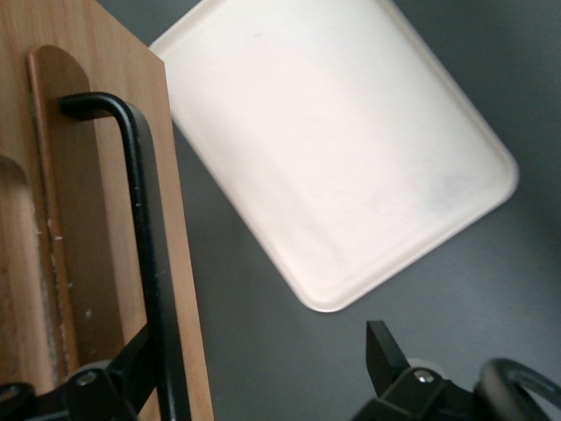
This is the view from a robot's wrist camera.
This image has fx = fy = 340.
pixel (x=508, y=274) depth from viewpoint (centimetres):
37.1
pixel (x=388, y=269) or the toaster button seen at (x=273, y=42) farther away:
Not in the image
handle in view:
1
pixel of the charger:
Charger not visible
spatial distance pixel (x=170, y=29) to pixel (x=110, y=394) (centimetres):
43.6
